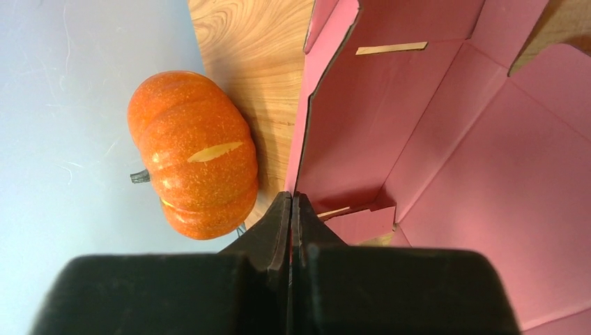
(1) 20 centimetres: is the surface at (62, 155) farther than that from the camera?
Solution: yes
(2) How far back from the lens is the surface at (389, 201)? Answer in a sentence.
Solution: From the viewpoint of this photo, the surface at (389, 201) is 20.3 centimetres away.
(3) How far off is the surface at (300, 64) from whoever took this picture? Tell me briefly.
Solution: The depth at the surface at (300, 64) is 25.1 centimetres.
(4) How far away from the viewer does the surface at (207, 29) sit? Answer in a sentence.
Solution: The range from the camera to the surface at (207, 29) is 42.3 centimetres.
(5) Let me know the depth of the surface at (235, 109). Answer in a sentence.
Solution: In this image, the depth of the surface at (235, 109) is roughly 36.9 centimetres.
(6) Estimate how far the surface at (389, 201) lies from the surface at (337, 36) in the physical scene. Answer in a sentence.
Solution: The surface at (337, 36) and the surface at (389, 201) sit about 13.0 centimetres from each other.
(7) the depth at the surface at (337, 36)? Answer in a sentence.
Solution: Seen from the camera, the surface at (337, 36) lies at a depth of 10.5 centimetres.
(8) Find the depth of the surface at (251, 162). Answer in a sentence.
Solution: The surface at (251, 162) appears at a camera distance of 36.2 centimetres.
